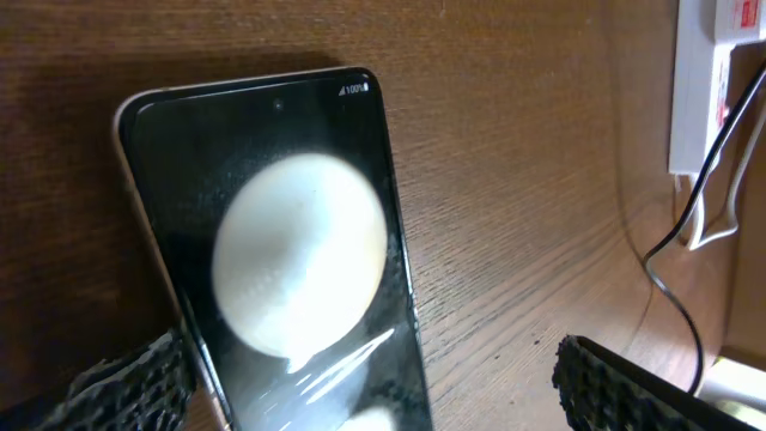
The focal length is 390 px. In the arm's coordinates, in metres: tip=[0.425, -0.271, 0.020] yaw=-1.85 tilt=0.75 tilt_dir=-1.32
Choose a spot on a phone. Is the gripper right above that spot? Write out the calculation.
Phone: pixel (204, 133)
Where the gripper would land: (334, 327)
Error right in the image ≈ -0.034 m
Error up in the image ≈ 0.053 m
Image right, in the arm's axes = (cos(yaw), sin(yaw)) = (cos(-1.85), sin(-1.85)) = (-0.276, -0.961)
Image up, in the arm's axes = (-sin(yaw), cos(yaw)) = (0.961, -0.276)
Move = error right × image right + error up × image up = -0.034 × (-0.276, -0.961) + 0.053 × (0.961, -0.276) = (0.060, 0.018) m
Goal = tip + move = (0.425, -0.271) + (0.060, 0.018) = (0.485, -0.253) m
Distance to move = √(0.060² + 0.018²) = 0.063 m
Lined up (within 0.02 m)? 0.063 ≥ 0.02, so no
